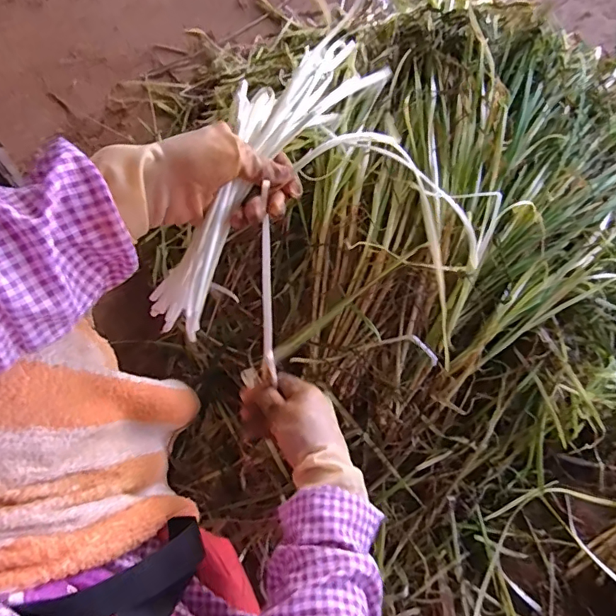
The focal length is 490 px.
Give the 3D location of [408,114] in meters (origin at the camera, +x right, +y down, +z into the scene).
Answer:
(0.124, -0.240, 0.611)

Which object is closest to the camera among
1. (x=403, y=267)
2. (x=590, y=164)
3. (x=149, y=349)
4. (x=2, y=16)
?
(x=403, y=267)

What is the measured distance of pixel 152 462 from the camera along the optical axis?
1.771ft

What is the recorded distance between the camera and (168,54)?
0.982 meters

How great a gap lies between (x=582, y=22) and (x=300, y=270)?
2.994 feet

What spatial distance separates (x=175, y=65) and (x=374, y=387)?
2.496 feet

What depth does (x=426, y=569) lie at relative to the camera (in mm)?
664

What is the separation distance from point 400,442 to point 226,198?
0.410 meters

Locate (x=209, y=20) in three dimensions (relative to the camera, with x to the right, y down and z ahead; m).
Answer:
(-0.204, -0.597, 1.024)

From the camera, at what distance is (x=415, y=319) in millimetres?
605

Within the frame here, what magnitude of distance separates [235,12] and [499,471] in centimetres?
100.5

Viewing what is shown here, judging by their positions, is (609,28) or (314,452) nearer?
(314,452)

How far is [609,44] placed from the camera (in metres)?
1.037

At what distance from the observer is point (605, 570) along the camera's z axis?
2.153 ft

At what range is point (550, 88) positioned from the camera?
658mm

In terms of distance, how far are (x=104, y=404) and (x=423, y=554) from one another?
47.1 centimetres

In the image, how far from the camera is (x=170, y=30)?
100.3 centimetres

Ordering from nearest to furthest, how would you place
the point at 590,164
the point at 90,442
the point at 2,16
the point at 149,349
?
the point at 90,442 < the point at 590,164 < the point at 149,349 < the point at 2,16

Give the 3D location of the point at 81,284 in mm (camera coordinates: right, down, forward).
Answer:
(-164, -17, 356)

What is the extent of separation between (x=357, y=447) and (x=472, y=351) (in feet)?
0.631

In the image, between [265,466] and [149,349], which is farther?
[149,349]

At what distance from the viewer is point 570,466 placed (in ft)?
2.365
